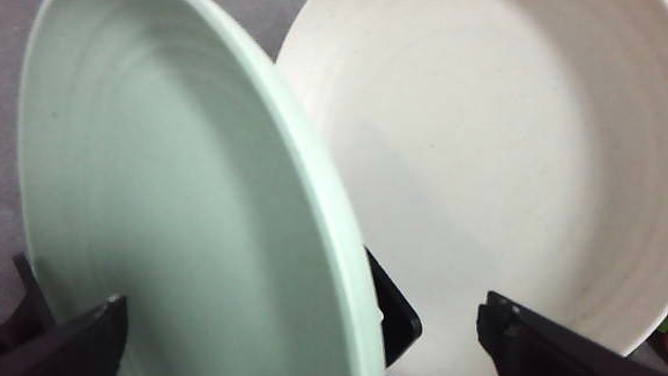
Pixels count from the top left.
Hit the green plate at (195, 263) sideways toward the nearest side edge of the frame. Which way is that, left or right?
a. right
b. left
b.
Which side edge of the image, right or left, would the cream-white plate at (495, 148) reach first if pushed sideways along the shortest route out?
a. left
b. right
b.
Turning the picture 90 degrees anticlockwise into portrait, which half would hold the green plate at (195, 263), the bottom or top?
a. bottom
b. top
a.
